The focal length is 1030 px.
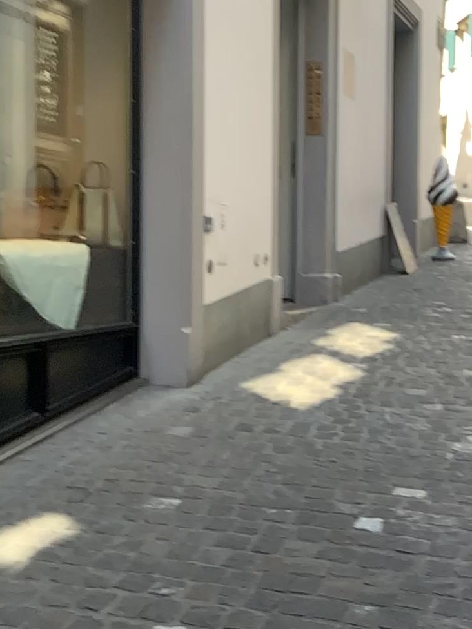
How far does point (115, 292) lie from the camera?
497cm

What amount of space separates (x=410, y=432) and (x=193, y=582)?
1.47 meters

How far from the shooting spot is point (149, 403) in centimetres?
443

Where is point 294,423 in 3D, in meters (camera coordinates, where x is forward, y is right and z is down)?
(4.16, 0.24, 0.44)

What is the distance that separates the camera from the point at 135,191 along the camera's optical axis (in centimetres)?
503

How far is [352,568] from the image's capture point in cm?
284

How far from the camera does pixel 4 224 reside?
187 inches

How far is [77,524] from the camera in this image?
3.19 metres

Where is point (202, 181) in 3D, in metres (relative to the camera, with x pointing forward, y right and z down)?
(4.85, -0.16, -0.63)

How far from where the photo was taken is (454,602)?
8.63ft

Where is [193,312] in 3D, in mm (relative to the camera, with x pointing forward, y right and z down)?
(4858, -199, -13)

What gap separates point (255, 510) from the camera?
327cm

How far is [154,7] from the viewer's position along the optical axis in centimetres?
484
